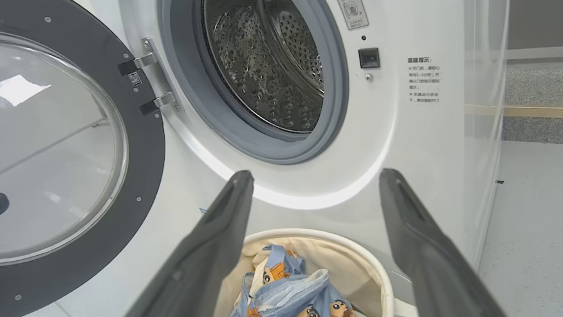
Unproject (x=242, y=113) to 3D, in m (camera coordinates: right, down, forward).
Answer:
(-0.072, -0.083, 0.590)

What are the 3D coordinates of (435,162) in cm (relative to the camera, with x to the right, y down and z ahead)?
(16.5, 0.5, 32.6)

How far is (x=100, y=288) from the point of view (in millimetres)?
886

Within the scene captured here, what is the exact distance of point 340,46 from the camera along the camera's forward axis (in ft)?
1.103

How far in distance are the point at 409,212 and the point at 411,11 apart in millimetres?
238

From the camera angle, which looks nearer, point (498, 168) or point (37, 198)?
point (37, 198)

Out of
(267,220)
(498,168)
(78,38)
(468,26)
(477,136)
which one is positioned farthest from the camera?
(498,168)

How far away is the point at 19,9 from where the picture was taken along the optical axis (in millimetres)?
405

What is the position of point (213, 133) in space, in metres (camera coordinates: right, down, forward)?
(-0.123, -0.047, 0.588)

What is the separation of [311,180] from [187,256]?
17.07 inches

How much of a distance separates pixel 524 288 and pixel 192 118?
0.668 meters

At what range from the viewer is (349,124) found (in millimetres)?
392

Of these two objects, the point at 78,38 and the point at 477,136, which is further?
the point at 78,38

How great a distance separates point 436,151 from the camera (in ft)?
1.043

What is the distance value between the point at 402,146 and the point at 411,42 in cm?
11.7

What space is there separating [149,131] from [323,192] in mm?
315

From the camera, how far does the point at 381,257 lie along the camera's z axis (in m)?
0.473

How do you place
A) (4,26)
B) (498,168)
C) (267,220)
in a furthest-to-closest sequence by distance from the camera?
(498,168) → (267,220) → (4,26)

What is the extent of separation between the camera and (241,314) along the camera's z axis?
47.2 cm

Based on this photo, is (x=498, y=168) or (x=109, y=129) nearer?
(x=109, y=129)

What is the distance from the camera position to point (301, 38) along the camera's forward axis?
747 mm

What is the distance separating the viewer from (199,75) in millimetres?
553

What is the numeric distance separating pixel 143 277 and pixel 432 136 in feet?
2.680
